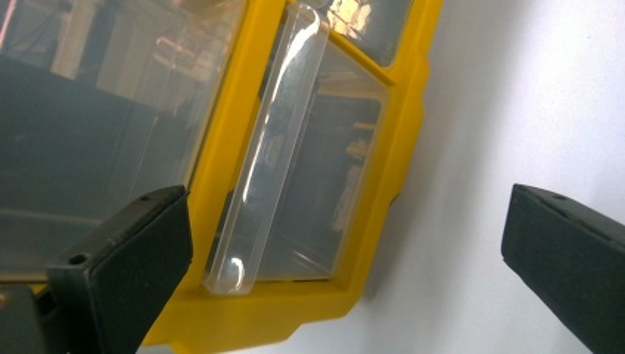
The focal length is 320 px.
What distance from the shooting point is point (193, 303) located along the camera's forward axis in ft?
0.38

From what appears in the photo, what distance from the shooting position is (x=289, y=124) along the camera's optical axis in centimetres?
12.5

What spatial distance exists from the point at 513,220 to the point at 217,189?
0.09 meters

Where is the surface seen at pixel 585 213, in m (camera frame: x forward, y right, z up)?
(0.066, 0.056, -0.007)

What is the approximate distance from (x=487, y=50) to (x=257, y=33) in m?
0.13

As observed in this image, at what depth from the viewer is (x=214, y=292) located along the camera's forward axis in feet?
0.40

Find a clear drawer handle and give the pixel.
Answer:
(269, 148)

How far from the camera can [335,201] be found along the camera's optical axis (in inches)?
6.70

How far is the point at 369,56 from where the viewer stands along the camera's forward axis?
167mm

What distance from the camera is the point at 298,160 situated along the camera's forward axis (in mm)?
150

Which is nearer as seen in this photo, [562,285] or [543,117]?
[562,285]

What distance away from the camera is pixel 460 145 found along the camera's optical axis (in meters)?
0.17

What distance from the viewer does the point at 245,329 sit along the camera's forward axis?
0.433 ft

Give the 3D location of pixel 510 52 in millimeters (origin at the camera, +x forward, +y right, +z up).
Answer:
(166, 104, 65)

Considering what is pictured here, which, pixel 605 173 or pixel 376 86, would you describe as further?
pixel 376 86

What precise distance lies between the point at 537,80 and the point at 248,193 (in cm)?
14.8

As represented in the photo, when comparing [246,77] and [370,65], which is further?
[370,65]

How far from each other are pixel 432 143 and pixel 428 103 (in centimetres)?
2.6
